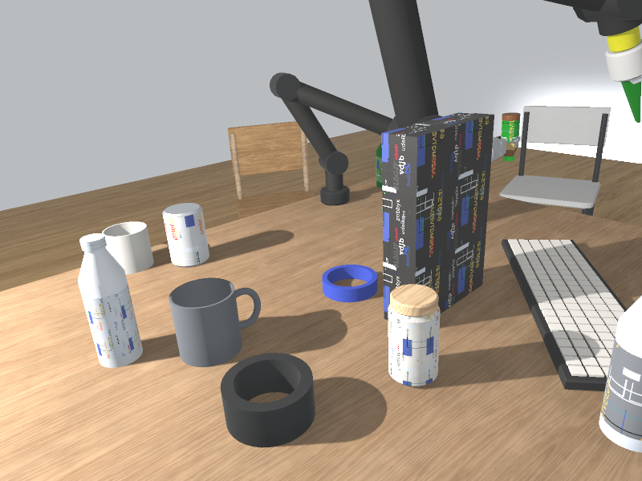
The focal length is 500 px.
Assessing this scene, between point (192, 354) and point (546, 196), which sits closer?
point (192, 354)

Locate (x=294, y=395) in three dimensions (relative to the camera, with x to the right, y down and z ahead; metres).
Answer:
(-0.028, 0.166, 0.540)

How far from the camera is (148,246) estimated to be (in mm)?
982

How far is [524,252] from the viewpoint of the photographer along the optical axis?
0.918m

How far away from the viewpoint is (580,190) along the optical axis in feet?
8.514

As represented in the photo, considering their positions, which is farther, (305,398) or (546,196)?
(546,196)

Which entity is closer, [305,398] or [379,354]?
[305,398]

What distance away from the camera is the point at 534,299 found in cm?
76.3

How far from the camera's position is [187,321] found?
651mm

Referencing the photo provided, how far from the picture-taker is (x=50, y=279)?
965mm

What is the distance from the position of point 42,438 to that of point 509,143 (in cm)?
118.5

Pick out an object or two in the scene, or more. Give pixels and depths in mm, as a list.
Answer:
- bottle (108, 305): 654 mm
- can (186, 234): 951 mm
- jar (413, 334): 580 mm

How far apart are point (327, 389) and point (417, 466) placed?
15.2 centimetres

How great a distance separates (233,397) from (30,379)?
0.322 metres

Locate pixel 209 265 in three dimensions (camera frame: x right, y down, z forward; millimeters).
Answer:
(-217, 49, 980)

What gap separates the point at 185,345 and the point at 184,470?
187mm

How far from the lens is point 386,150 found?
2.164 feet

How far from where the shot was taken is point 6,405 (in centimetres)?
62.7
